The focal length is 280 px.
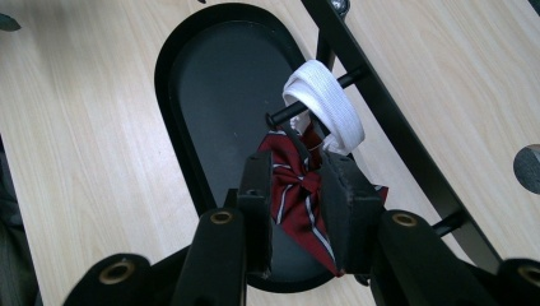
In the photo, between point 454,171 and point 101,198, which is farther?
point 101,198

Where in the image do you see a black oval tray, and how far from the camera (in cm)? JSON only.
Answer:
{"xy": [168, 96], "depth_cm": 31.2}

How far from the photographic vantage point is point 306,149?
262 millimetres

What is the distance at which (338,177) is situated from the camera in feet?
0.270

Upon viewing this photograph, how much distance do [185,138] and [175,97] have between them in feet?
0.163

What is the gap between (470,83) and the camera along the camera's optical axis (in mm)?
285

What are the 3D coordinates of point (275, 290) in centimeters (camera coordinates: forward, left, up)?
(25.8, -0.6, -12.8)

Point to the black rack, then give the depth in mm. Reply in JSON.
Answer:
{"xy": [382, 109], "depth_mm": 106}

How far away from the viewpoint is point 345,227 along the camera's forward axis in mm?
73

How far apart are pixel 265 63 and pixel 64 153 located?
25.3 cm

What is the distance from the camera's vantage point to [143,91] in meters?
0.319

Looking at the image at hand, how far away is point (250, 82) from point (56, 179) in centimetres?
24.6

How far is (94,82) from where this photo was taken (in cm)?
32.8

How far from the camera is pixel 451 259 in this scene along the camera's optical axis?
0.054 m

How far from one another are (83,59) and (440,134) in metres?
0.414

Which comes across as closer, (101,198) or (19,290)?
(101,198)

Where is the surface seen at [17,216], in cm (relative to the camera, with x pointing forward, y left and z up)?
(39.0, 35.8, -9.0)

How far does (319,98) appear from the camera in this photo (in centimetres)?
10.7

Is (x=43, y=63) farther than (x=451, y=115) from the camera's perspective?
Yes

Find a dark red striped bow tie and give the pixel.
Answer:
[296,185]
